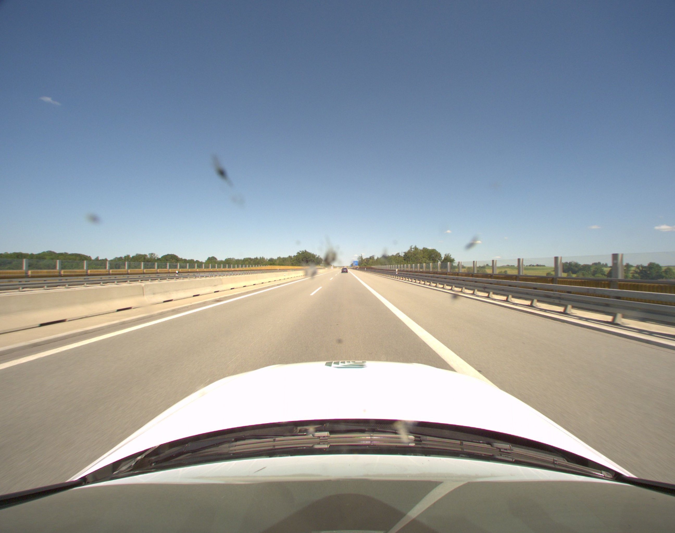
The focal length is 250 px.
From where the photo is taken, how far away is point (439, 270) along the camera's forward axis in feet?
69.9

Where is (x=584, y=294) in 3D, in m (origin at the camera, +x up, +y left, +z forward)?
(-0.94, -7.86, 8.19)

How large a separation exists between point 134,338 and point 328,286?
1468 centimetres

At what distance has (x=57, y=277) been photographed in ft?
63.8

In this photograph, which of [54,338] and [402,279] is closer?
[54,338]

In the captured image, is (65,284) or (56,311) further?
(65,284)

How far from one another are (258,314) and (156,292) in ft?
16.0

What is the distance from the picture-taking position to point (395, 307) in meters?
9.38

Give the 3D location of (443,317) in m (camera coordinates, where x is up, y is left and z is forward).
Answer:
(-1.53, -3.01, 7.51)

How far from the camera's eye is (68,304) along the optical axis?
6.86 m

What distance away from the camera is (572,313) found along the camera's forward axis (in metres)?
7.29

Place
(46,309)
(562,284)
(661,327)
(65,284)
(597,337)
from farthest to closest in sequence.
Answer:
1. (65,284)
2. (562,284)
3. (46,309)
4. (661,327)
5. (597,337)

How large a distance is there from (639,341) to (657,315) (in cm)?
81

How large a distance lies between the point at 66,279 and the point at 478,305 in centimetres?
2758

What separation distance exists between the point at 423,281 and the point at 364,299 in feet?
42.7

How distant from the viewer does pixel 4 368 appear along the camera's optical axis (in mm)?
4009

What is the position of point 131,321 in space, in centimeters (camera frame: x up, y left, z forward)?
(-162, 615, 739)

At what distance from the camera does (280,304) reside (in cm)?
1041

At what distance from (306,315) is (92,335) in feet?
17.1

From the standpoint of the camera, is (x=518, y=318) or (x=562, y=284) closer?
(x=518, y=318)

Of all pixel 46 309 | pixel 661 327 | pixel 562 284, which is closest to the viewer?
pixel 661 327

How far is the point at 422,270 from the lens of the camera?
82.8 feet

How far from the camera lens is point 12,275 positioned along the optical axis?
55.1 feet
